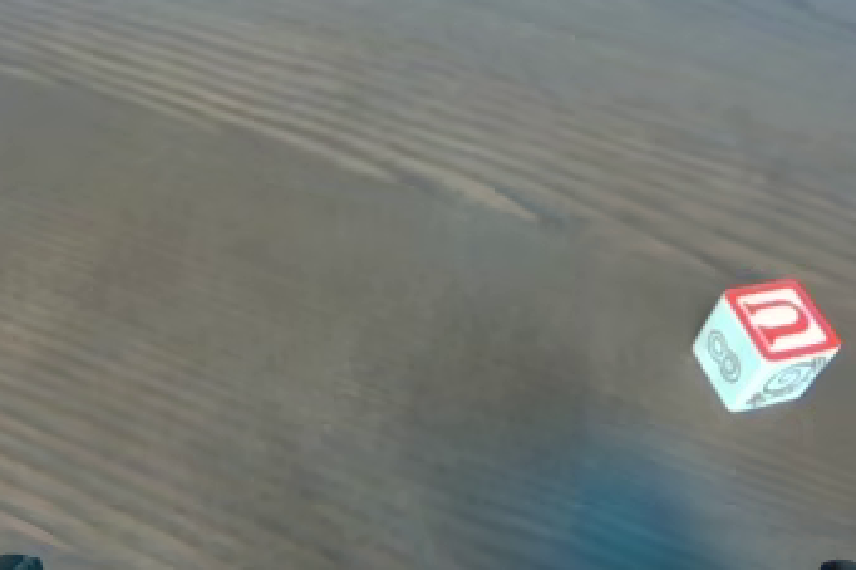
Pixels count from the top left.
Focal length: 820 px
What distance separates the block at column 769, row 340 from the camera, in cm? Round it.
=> Roughly 26 cm from the viewpoint.
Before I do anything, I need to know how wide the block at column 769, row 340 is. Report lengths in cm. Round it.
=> Approximately 4 cm.
